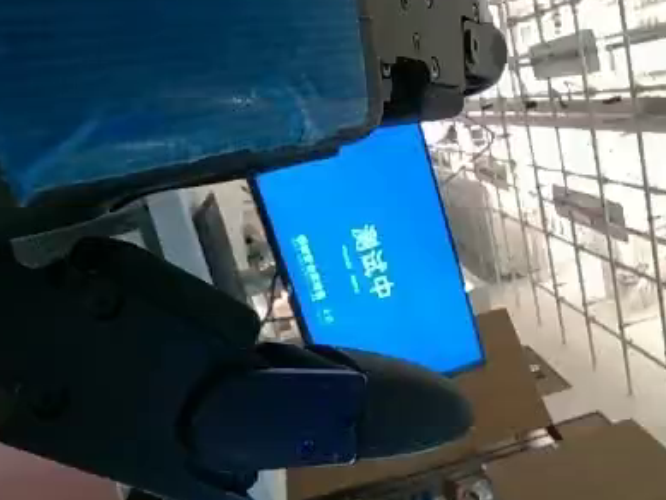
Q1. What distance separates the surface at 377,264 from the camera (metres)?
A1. 1.35 m

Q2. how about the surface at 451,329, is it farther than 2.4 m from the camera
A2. Nope

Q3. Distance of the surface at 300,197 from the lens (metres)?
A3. 1.29 m

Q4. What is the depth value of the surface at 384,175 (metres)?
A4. 1.31 m

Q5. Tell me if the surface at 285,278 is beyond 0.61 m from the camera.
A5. Yep

